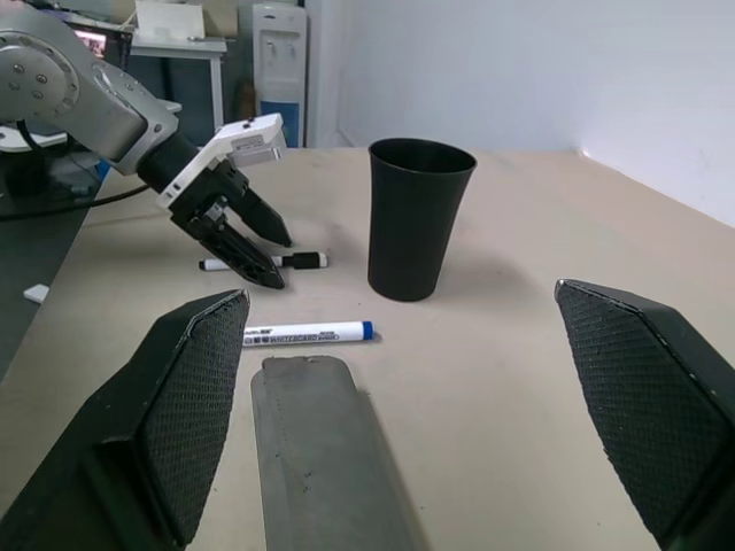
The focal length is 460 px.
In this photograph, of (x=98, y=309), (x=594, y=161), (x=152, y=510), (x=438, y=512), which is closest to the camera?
(x=152, y=510)

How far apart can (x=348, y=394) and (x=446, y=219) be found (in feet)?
0.484

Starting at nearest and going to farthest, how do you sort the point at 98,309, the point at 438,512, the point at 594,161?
the point at 438,512 → the point at 98,309 → the point at 594,161

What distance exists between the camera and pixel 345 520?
0.173 metres

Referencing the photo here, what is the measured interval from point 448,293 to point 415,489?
177mm

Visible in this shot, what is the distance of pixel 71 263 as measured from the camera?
347mm

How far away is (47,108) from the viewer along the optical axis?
0.289m

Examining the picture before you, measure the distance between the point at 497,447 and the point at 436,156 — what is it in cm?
21.9

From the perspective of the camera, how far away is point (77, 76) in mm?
284

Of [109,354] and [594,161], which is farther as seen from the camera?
[594,161]

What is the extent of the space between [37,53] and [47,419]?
21.5 cm

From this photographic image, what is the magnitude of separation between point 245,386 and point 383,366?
0.280 ft

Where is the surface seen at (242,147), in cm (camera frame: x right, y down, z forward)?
(-8.2, -9.0, 31.3)

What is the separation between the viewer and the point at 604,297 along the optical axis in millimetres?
85

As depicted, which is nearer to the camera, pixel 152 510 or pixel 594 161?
pixel 152 510

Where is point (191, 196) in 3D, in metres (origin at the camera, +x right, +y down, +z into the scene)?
(-0.118, -0.056, 0.314)

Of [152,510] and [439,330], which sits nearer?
[152,510]

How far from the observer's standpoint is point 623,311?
3.06 inches

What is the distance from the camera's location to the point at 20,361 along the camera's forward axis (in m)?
0.263

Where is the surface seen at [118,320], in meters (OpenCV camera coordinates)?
(-0.161, 0.030, 0.300)

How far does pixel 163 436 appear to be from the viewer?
0.064 metres

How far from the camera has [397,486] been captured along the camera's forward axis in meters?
0.217

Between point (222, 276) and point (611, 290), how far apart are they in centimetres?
30.4
